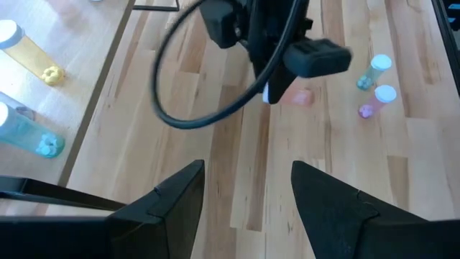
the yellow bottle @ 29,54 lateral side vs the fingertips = left
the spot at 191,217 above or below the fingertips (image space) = below
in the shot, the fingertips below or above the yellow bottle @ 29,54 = below
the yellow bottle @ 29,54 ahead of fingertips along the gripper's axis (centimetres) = 12.1
